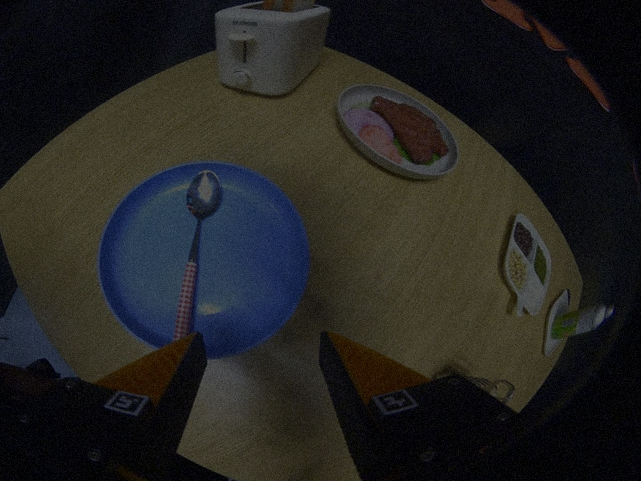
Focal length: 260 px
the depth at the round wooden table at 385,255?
approx. 28.9 cm
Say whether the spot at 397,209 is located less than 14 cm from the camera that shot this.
no
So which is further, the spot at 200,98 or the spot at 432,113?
the spot at 432,113
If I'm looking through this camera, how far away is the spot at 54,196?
approx. 21.1 cm
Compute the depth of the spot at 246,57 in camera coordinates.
approx. 26.9 cm
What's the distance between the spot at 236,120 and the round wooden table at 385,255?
approx. 28.8 cm
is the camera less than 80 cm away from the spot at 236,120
yes
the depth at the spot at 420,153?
approx. 34.4 cm
